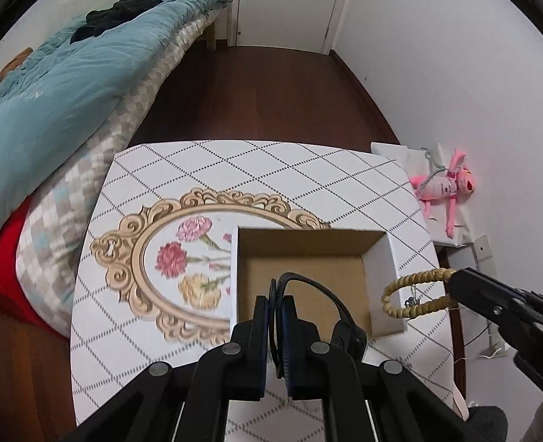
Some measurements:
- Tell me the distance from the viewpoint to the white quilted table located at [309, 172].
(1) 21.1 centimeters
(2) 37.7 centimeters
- (2)
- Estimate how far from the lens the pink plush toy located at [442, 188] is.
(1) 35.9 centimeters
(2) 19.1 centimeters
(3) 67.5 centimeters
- (3)
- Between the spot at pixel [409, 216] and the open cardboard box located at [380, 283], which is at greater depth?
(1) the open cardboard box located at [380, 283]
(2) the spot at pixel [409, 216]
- (2)
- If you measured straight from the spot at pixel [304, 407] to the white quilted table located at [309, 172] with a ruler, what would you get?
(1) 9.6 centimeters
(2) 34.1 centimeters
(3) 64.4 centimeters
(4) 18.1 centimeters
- (2)
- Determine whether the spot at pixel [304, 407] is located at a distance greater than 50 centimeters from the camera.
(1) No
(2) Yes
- (1)
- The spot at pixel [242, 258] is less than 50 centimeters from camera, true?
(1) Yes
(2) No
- (1)
